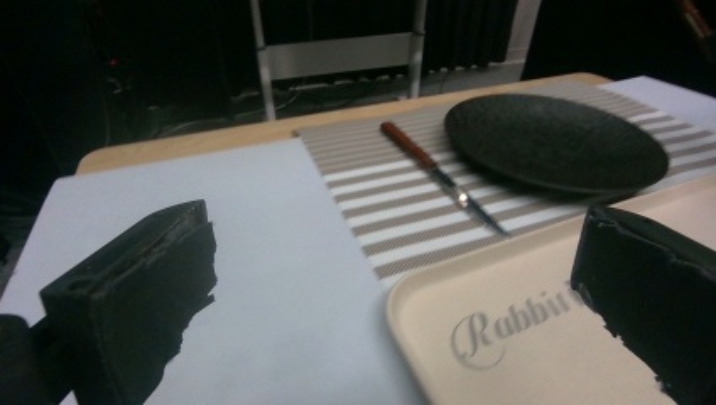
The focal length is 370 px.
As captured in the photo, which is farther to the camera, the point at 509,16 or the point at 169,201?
the point at 509,16

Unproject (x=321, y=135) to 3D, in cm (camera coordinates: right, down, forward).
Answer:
(-4.1, -7.6, 41.4)

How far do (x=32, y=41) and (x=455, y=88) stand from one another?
195.8 cm

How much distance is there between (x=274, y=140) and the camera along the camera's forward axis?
0.44m

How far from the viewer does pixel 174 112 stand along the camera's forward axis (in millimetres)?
1779

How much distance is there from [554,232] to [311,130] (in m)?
0.28

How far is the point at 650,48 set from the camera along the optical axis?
1.04m

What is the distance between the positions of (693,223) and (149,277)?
1.234 ft

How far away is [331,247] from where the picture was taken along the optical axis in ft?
0.89

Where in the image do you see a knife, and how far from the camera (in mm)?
[439,176], 338 mm

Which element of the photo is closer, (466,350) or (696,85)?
(466,350)

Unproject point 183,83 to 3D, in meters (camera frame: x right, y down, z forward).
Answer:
(-0.786, -0.538, 1.639)

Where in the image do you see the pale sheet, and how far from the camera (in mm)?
[254,253], 266 mm

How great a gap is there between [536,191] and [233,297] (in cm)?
26.5

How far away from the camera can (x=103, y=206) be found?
1.017ft

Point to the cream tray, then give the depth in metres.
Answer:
(507, 336), 0.210 metres

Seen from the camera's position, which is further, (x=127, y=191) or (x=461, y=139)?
(x=461, y=139)

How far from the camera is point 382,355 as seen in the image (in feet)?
0.67

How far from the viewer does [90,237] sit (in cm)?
28.0

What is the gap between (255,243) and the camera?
27.5cm
